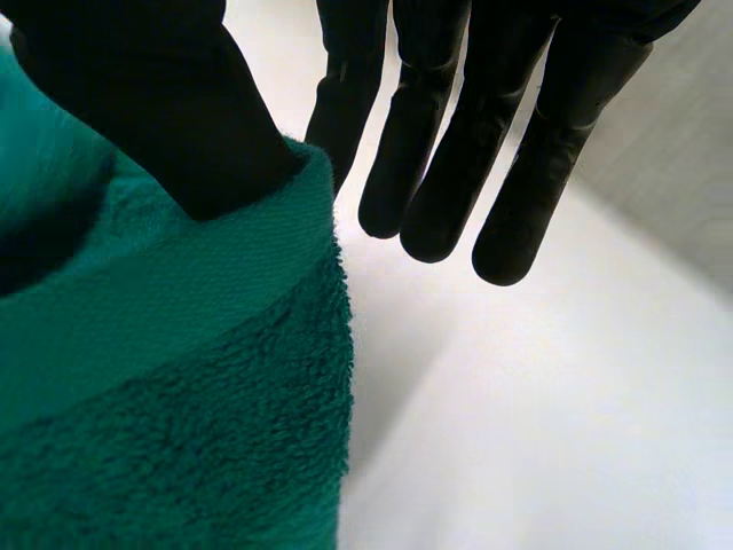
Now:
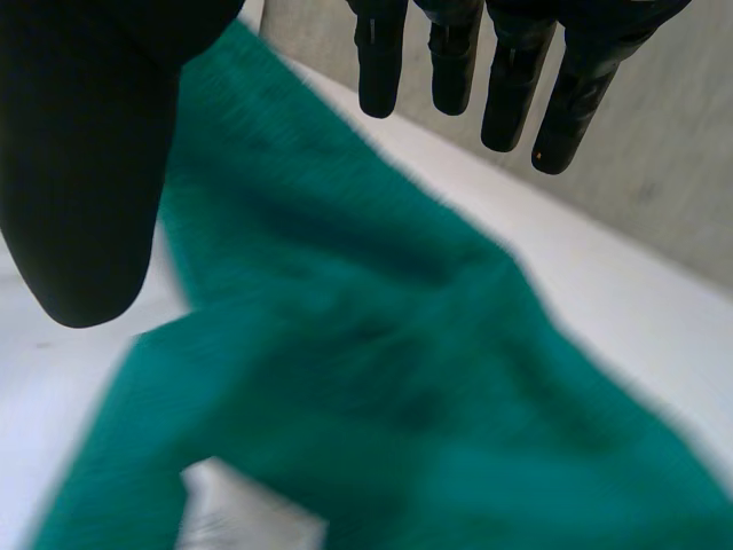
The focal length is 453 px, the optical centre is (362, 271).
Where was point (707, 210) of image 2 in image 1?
[661, 143]
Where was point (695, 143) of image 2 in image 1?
[662, 66]
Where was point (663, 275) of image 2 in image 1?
[605, 210]
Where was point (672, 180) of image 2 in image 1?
[632, 107]
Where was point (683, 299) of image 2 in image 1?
[618, 237]
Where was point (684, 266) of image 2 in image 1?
[629, 203]
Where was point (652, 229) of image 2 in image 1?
[603, 161]
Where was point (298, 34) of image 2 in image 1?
out of view
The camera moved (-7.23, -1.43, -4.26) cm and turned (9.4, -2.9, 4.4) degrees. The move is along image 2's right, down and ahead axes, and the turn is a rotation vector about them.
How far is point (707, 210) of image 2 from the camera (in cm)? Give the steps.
In image 1: (661, 143)
Lens distortion: small
Without the rotation = (661, 143) rotated by (-9.4, 2.9, -4.4) degrees = (675, 194)
Parallax in x = 675 - 707 = -32 px
Pixels from centre = 675 - 362 = 313 px
Depth = (focal length * move right - pixels from centre * move ahead) / parallax = (453 * (-7.23) - 313 * (-4.26)) / (-32) = (-3275.19 - (-1333.38)) / (-32) = -1941.81 / (-32) = 60.7 cm
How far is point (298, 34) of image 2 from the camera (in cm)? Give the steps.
In image 1: out of view, so can't triangulate
Depth ~ 88.6 cm
